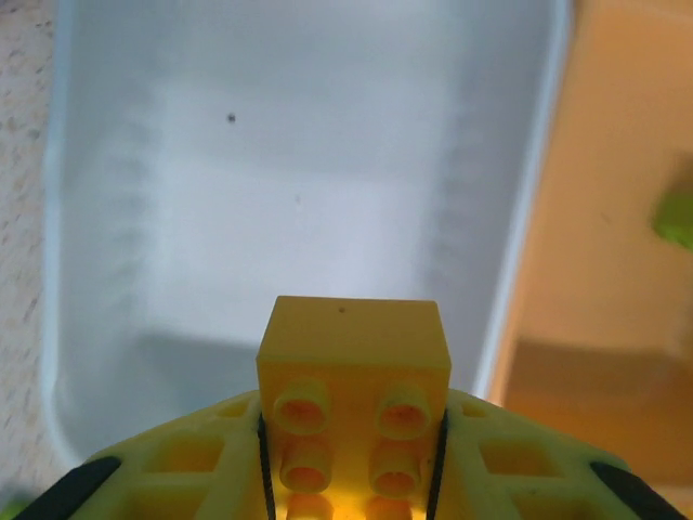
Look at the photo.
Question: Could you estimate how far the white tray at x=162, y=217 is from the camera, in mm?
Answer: 198

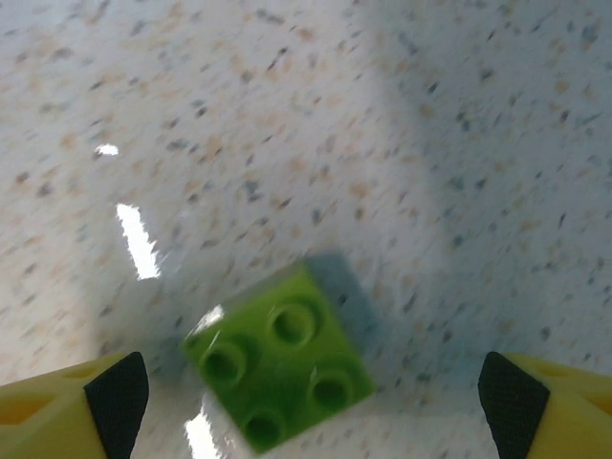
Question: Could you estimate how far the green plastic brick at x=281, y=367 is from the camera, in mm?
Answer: 78

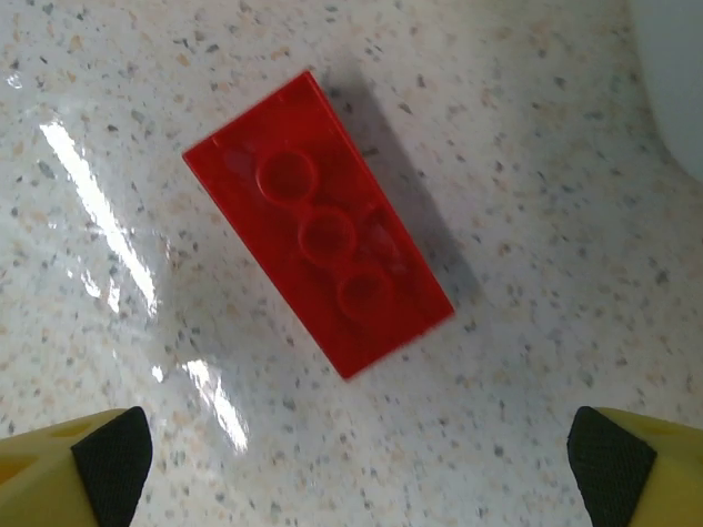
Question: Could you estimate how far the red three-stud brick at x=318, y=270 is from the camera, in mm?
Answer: 99

